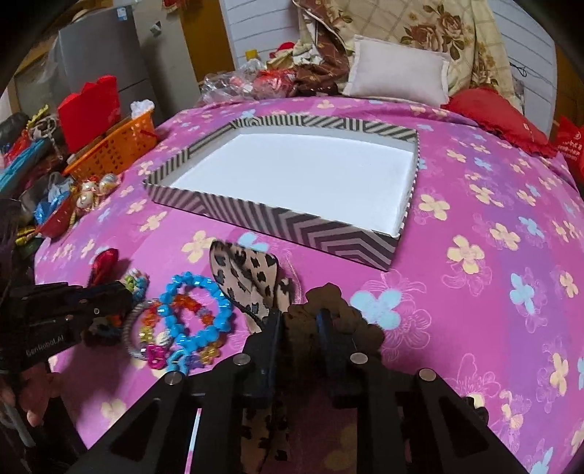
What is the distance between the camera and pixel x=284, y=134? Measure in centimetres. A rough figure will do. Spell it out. Thirty-five centimetres.
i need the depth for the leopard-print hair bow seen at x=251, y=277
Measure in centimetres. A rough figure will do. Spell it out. Fifteen centimetres.
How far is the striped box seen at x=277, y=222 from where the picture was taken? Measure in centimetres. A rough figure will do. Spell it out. Seventeen centimetres.
